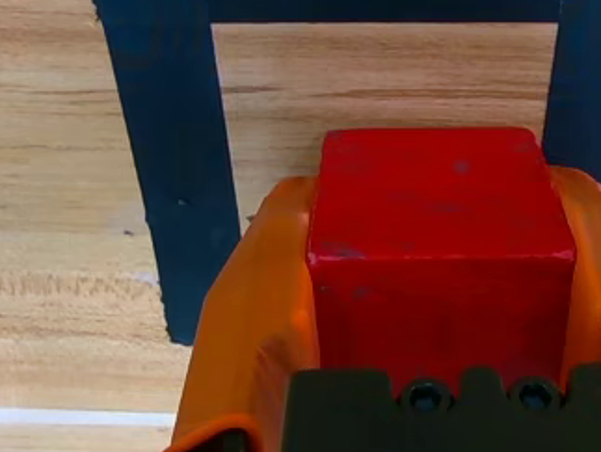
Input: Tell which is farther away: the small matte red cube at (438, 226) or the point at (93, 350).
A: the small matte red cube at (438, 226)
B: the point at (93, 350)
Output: B: the point at (93, 350)
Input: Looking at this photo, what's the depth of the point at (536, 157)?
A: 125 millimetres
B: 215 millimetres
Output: A: 125 millimetres
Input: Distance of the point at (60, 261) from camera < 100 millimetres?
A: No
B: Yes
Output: A: No
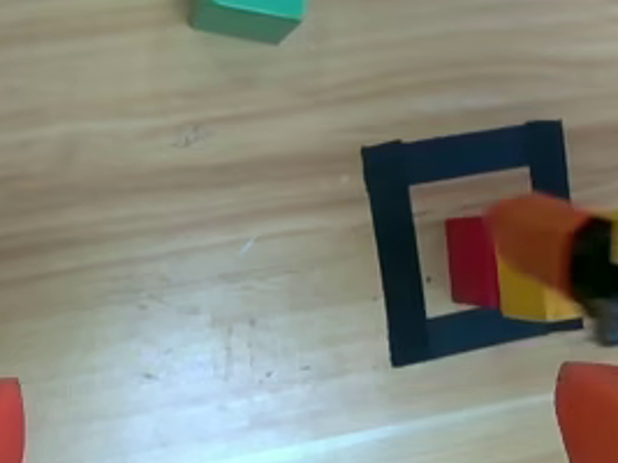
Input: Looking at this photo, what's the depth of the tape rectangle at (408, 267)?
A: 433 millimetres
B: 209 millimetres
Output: A: 433 millimetres
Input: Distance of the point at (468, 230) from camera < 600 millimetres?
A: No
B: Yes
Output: B: Yes
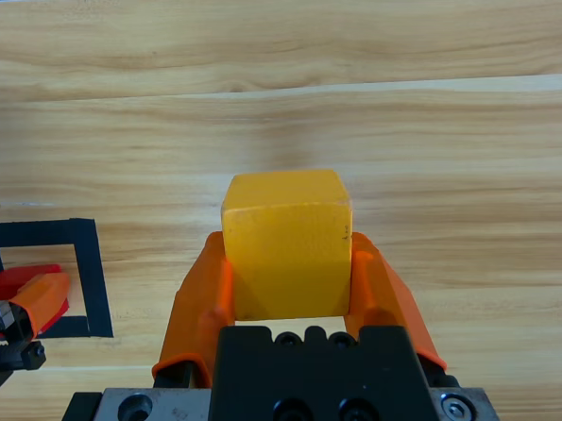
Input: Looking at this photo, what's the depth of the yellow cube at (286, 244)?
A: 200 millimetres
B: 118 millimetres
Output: B: 118 millimetres
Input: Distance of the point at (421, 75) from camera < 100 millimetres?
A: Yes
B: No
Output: B: No
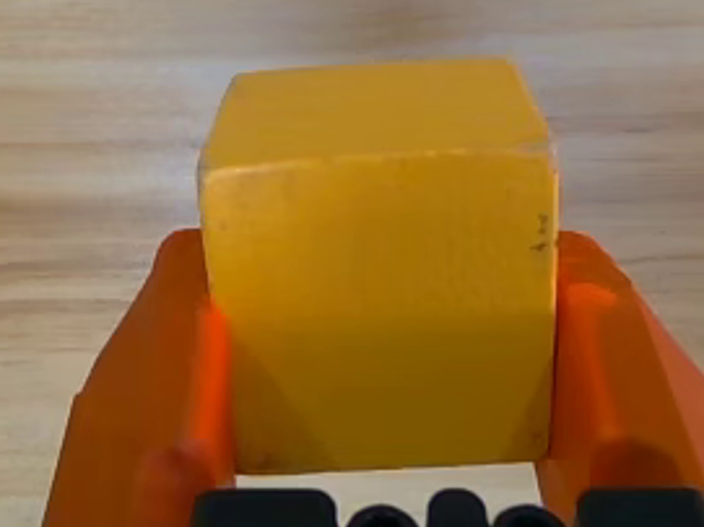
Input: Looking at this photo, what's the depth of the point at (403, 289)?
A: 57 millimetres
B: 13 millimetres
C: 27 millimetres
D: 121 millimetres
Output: D: 121 millimetres
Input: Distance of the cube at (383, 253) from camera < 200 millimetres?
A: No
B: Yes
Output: B: Yes
